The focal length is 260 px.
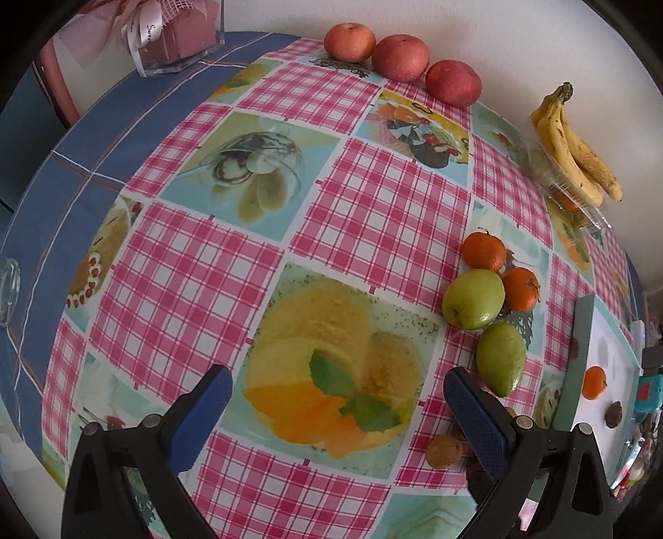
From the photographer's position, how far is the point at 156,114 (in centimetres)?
18.1

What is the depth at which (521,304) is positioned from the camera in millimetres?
164

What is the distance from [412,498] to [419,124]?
340 millimetres

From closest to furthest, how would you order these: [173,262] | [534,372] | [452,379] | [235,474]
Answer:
[452,379], [235,474], [173,262], [534,372]

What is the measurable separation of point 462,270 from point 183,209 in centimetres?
22.1

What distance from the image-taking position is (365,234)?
17.7 cm

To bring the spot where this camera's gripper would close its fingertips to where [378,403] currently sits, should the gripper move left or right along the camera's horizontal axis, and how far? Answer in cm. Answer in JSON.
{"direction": "right", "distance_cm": 2.7}

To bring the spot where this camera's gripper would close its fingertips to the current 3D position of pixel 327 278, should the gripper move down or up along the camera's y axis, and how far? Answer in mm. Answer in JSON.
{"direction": "up", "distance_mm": 43}

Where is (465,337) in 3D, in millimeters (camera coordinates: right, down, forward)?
(96, 34, 170)

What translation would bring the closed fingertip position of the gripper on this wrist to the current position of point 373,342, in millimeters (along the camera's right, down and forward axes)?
(24, -3, 28)

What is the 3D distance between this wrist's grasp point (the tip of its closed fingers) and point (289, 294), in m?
0.05

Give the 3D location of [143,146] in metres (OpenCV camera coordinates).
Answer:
(-0.194, -0.147, 0.169)

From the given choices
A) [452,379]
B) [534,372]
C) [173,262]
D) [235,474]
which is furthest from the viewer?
[534,372]

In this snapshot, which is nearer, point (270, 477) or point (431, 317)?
point (270, 477)

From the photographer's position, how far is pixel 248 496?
118 millimetres

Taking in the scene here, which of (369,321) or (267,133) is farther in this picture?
(267,133)

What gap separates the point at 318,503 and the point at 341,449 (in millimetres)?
45

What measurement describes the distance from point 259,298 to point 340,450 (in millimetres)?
109

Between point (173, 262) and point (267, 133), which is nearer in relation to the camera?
point (173, 262)

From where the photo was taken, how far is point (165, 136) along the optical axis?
0.17 meters

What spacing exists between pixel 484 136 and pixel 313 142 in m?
0.24

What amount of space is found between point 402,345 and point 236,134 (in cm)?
22.2

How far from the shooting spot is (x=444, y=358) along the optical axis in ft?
0.54

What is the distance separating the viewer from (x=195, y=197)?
163mm

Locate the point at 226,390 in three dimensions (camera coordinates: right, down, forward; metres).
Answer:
(-0.047, 0.043, 0.098)

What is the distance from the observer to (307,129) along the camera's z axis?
0.636ft

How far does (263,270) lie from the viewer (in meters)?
0.16
